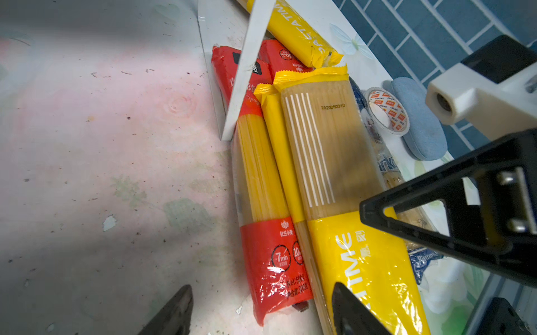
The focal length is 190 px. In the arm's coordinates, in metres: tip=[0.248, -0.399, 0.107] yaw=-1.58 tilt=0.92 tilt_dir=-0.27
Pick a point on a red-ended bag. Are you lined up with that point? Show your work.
Red-ended bag: pixel (261, 179)
Where the gripper would land if lowered vertically: (229, 276)
Offset right in the picture ≈ 0.019 m
Offset up in the picture ≈ 0.082 m
Picture right, in the arm's axes = (cos(yaw), sin(yaw)) = (cos(-1.58), sin(-1.58)) = (-0.009, -1.000)
Picture up, in the arm's axes = (-sin(yaw), cos(yaw)) = (1.000, -0.009)
Move = offset right · picture right + offset up · picture up = 0.019 · (-0.009, -1.000) + 0.082 · (1.000, -0.009) = (0.082, -0.020) m
Target = tip + move = (0.248, -0.399) + (0.082, -0.020) = (0.330, -0.419) m
Distance to move = √(0.082² + (-0.020)²) = 0.084 m
Lined up (within 0.02 m)? 0.084 ≥ 0.02, so no
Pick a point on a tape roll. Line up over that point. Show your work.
Tape roll: pixel (386, 111)
Where the gripper would land if lowered vertically: (229, 276)
Offset right in the picture ≈ 0.267 m
Offset up in the picture ≈ 0.250 m
Picture right, in the arm's axes = (cos(yaw), sin(yaw)) = (cos(-1.58), sin(-1.58)) = (-0.009, -1.000)
Picture up, in the arm's axes = (-sin(yaw), cos(yaw)) = (1.000, -0.009)
Move = offset right · picture right + offset up · picture up = 0.267 · (-0.009, -1.000) + 0.250 · (1.000, -0.009) = (0.248, -0.269) m
Target = tip + move = (0.248, -0.399) + (0.248, -0.269) = (0.496, -0.668) m
Distance to move = √(0.248² + (-0.269)²) = 0.366 m
Lined up already (within 0.02 m)? 0.366 ≥ 0.02, so no
